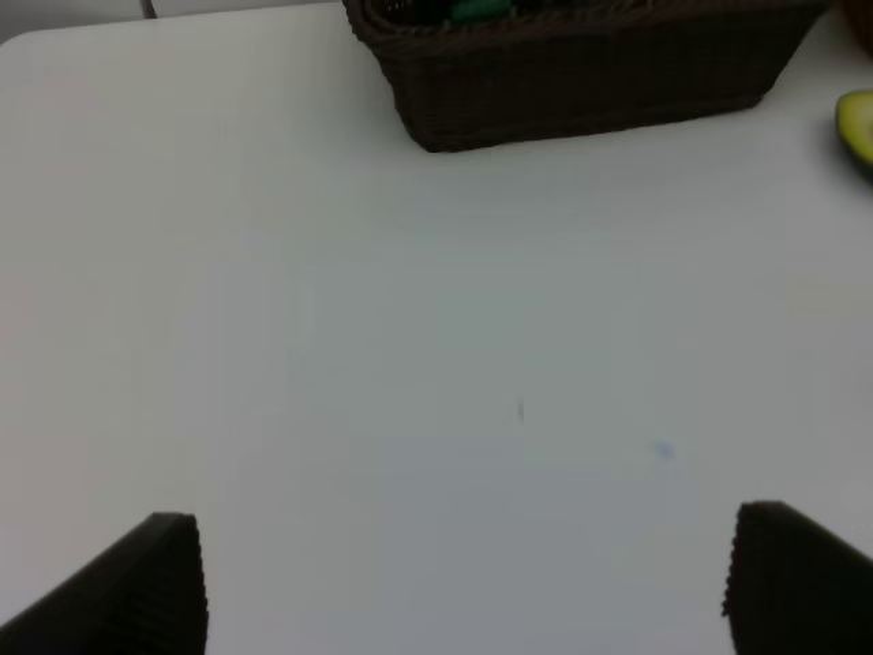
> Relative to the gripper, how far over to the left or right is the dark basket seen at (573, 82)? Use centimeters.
7.6 cm right.
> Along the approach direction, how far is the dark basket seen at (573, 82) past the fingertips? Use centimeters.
Roughly 41.2 cm.
